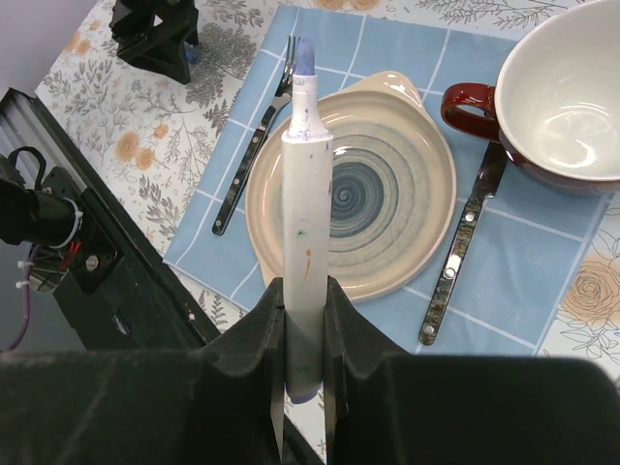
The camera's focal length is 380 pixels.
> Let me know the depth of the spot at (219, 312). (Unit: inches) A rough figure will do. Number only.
15
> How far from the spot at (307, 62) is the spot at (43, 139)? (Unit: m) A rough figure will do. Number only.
0.63
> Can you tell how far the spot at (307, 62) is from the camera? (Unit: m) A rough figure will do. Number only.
0.08
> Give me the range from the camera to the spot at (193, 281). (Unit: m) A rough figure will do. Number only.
0.39
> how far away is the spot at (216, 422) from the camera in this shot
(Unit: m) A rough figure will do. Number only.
0.05
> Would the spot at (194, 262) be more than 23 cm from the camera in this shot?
yes
